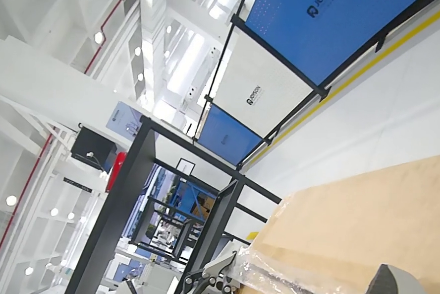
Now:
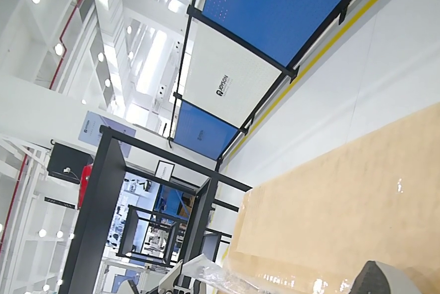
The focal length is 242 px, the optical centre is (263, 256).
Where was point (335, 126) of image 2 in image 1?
[359, 149]
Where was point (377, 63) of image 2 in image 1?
[409, 94]
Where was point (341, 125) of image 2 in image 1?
[366, 148]
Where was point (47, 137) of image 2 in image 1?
[75, 119]
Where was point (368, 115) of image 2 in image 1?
[394, 143]
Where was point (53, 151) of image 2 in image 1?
[79, 134]
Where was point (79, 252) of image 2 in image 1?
[100, 235]
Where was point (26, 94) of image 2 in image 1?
[62, 76]
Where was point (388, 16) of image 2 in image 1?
[425, 50]
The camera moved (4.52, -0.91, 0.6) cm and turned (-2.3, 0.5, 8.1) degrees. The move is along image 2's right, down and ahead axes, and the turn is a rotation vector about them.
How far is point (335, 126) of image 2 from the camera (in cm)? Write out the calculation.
In image 1: (359, 149)
Lens distortion: too large to triangulate
Depth by eye ≈ 149.6 cm
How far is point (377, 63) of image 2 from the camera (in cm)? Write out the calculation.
In image 1: (409, 94)
Lens distortion: too large to triangulate
Depth by eye ≈ 129.1 cm
